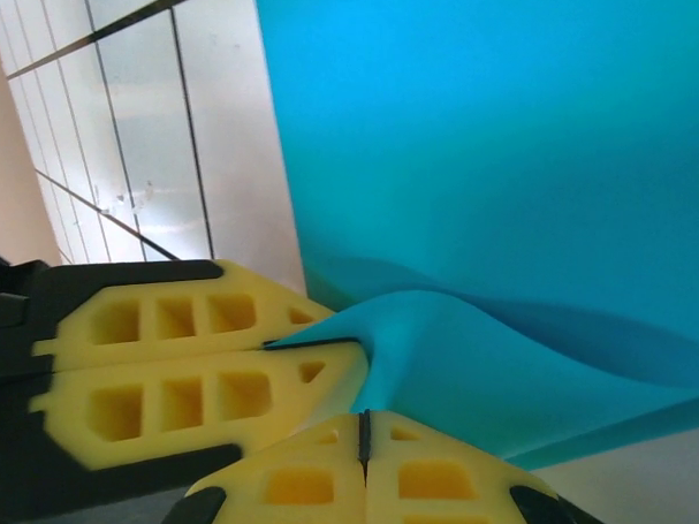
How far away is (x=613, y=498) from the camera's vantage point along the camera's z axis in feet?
0.236

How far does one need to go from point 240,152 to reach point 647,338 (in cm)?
11.5

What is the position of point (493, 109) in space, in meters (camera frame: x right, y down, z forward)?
(0.022, -0.024, 0.071)

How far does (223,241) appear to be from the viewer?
0.542 feet

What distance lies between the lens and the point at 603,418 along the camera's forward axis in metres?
0.069

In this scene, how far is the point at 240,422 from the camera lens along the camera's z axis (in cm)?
8.6

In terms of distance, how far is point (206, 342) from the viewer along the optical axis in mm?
96

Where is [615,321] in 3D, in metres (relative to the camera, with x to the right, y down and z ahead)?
(0.038, 0.009, 0.064)

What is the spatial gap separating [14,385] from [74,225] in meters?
0.407

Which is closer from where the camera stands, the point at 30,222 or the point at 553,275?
the point at 553,275

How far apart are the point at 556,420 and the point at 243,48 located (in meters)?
0.114

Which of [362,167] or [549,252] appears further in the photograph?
[362,167]

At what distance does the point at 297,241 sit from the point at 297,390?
4.7 centimetres

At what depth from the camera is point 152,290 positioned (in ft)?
0.336

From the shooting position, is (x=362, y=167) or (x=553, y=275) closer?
(x=553, y=275)

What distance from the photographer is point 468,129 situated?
0.075m

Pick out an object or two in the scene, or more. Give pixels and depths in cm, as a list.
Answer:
- paper [506,162]: 7.2 cm

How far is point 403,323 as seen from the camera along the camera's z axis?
96 millimetres
